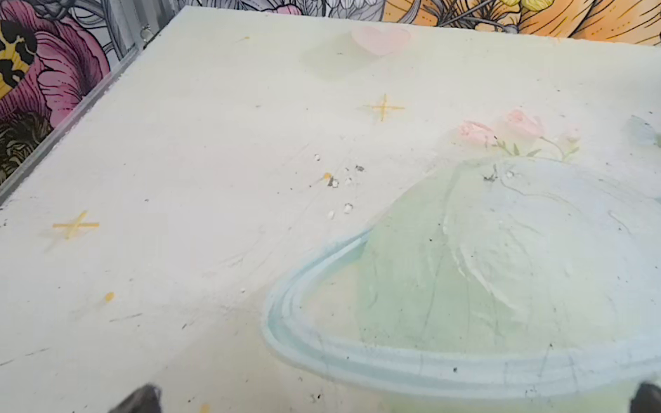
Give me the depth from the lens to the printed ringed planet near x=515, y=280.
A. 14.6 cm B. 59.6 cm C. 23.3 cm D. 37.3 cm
C
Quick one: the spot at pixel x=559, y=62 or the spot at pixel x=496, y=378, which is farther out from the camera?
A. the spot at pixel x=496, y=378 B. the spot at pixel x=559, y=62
B
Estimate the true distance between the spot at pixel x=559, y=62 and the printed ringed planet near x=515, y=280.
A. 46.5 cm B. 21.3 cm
B
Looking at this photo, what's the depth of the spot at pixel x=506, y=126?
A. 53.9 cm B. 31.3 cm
B
